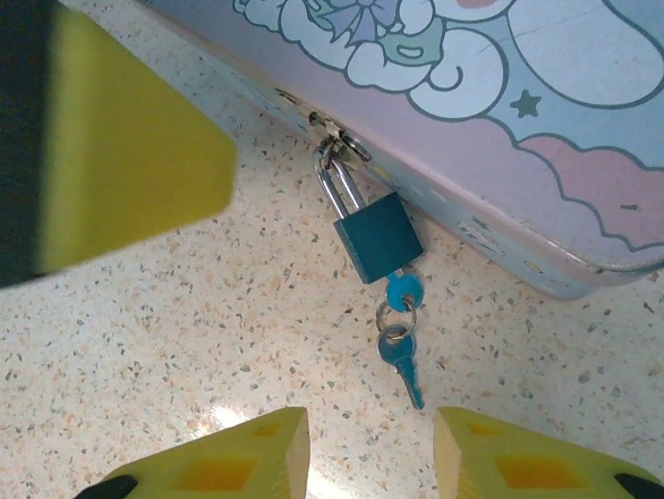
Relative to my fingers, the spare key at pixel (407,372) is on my right.
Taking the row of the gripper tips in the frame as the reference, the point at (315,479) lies below it.
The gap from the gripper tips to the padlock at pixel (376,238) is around 0.073 meters.
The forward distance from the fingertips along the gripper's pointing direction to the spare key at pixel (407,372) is 0.056 meters.
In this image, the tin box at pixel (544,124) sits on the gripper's right.
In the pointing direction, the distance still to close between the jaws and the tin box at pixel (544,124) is 0.022 meters.
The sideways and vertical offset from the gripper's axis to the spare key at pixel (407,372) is 0.014 meters right and 0.032 meters down.
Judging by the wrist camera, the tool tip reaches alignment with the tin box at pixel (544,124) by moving up.
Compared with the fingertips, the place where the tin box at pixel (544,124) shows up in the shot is higher.
